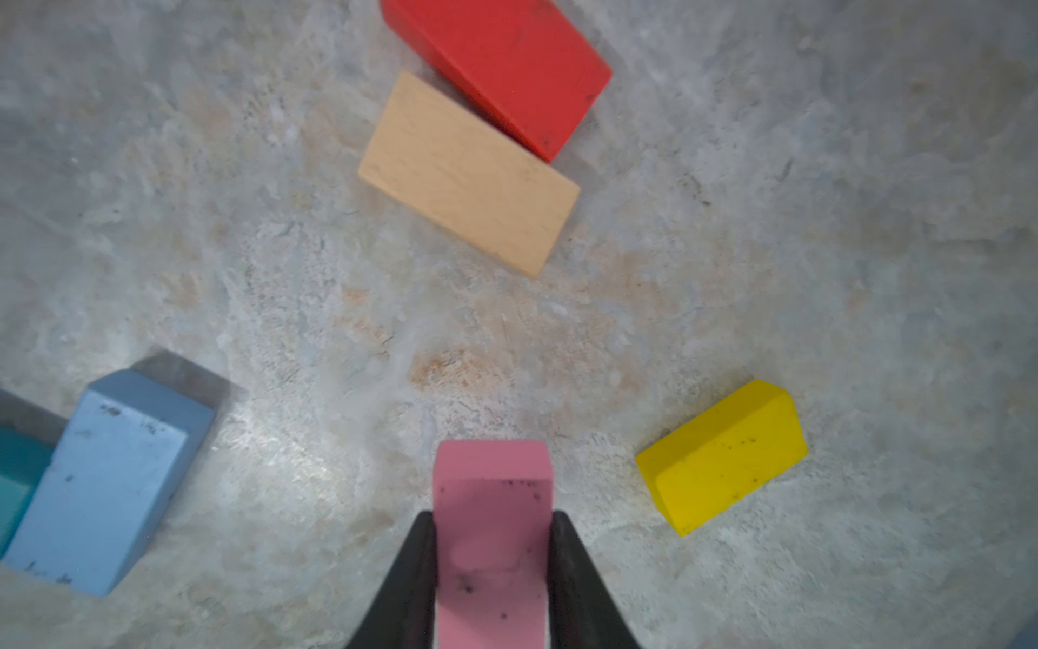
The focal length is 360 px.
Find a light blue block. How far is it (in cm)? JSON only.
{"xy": [135, 431], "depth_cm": 10.5}
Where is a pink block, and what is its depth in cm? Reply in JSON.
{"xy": [492, 478], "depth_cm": 8.3}
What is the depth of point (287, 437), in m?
0.127
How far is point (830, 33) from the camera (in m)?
0.129
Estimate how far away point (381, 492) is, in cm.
13.7
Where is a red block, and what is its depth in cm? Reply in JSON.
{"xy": [510, 50], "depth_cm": 10.2}
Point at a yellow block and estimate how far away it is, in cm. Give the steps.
Pixel: (740, 442)
Endpoints: (654, 499), (794, 408)
Span in pixels = √((794 - 654)² + (499 - 408)²) = 167 px
Actual span ≈ 6.3 cm
Distance from the camera = focal length × actual span / span in pixels = 360 × 6.3 / 167 = 13.6 cm
